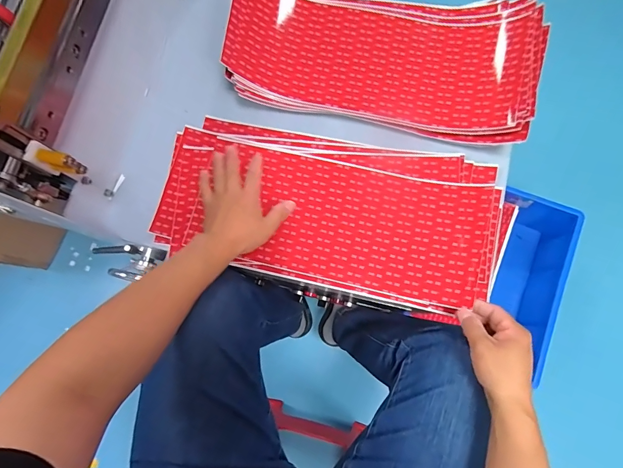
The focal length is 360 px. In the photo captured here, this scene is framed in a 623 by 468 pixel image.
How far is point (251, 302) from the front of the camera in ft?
1.678

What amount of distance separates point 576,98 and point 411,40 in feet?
4.242

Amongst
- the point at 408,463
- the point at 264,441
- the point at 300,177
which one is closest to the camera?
the point at 408,463

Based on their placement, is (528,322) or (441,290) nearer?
(441,290)

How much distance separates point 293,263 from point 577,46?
5.262ft

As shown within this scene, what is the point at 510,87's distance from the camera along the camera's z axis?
1.648 feet

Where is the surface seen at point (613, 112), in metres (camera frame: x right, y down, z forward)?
(1.208, -0.484, 1.414)

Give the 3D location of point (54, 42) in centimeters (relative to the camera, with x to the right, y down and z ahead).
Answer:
(-27.6, -20.5, 41.1)

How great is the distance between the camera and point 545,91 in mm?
1530

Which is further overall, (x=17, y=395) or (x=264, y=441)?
(x=264, y=441)

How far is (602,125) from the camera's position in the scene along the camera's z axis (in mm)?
1420

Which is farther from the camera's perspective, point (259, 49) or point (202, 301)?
point (259, 49)

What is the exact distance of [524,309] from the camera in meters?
1.012

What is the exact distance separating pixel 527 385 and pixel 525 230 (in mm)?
899

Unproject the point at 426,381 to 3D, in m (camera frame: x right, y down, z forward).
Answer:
(0.154, 0.197, 0.470)

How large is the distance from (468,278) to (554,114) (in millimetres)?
1448

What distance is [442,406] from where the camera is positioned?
0.443m

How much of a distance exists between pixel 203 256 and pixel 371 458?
339 millimetres

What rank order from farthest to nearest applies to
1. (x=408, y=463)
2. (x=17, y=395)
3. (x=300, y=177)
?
(x=300, y=177) > (x=408, y=463) > (x=17, y=395)

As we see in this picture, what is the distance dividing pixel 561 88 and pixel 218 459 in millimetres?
1793

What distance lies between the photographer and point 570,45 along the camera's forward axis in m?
1.438

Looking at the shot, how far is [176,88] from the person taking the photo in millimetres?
685

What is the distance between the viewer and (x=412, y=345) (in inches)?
20.91
